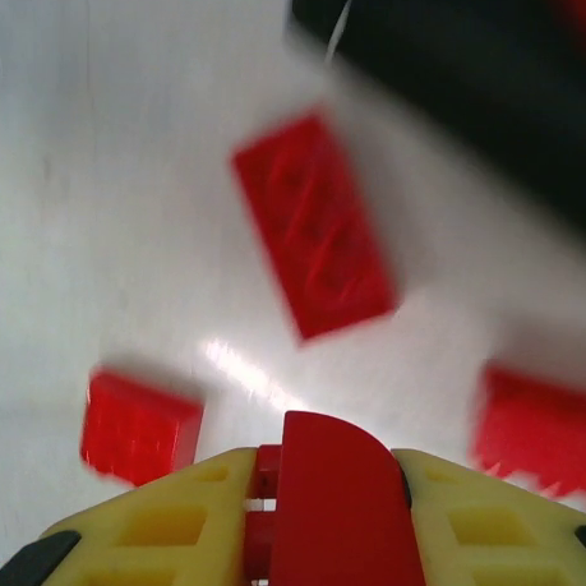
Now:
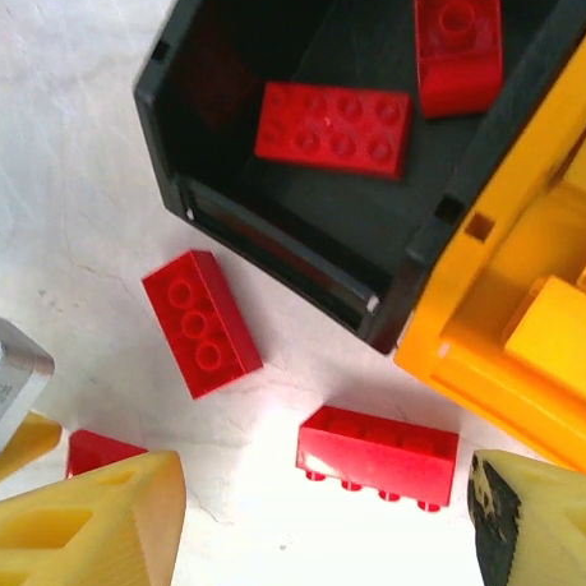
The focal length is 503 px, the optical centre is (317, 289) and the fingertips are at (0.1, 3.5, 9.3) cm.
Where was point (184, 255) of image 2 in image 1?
[300, 125]
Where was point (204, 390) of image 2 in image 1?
[316, 334]
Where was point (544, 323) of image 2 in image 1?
out of view
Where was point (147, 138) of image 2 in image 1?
out of view
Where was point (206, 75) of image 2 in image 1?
out of view
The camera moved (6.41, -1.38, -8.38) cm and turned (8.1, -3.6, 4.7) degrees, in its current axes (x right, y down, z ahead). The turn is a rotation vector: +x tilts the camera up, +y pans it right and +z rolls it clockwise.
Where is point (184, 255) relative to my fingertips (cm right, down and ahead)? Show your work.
In image 1: (300, 125)
Lens distortion: small
Without the rotation = (300, 125) rotated by (-8.1, 3.6, -4.7) degrees = (322, 201)
Disparity in x = 322 - 184 = 138 px
Pixels from centre = 322 - 317 = 5 px
Depth = (focal length * move right - pixels from centre * move ahead) / disparity = (503 * 6.41 - 5 * (-8.38)) / 138 = (3224.23 - (-41.9)) / 138 = 3266.13 / 138 = 23.7 cm
Right of the camera = (x - centre x) * depth / focal length = (184 - 317) * 23.7 / 503 = -6.3 cm
Down from the camera = (y - centre y) * depth / focal length = (255 - 289) * 23.7 / 503 = -1.6 cm
Offset = (right, down, depth) - fingertips = (-6.3, -1.6, 23.7) - (0.1, 3.5, 9.3) = (-6.4, -5.1, 14.4) cm
Would closing now pinch that exact spot? no
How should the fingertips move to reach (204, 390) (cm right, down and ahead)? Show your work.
In image 1: (316, 334)
Lens distortion: small
Without the rotation = (316, 334) rotated by (-8.1, 3.6, -4.7) degrees = (355, 406)
Disparity in x = 355 - 204 = 151 px
Pixels from centre = 355 - 317 = 38 px
Depth = (focal length * move right - pixels from centre * move ahead) / disparity = (503 * 6.41 - 38 * (-8.38)) / 151 = (3224.23 - (-318.44)) / 151 = 3542.67 / 151 = 23.5 cm
Right of the camera = (x - centre x) * depth / focal length = (204 - 317) * 23.5 / 503 = -5.3 cm
Down from the camera = (y - centre y) * depth / focal length = (390 - 289) * 23.5 / 503 = 4.7 cm
Offset = (right, down, depth) - fingertips = (-5.3, 4.7, 23.5) - (0.1, 3.5, 9.3) = (-5.4, 1.2, 14.2) cm
Would closing now pinch that exact spot? no
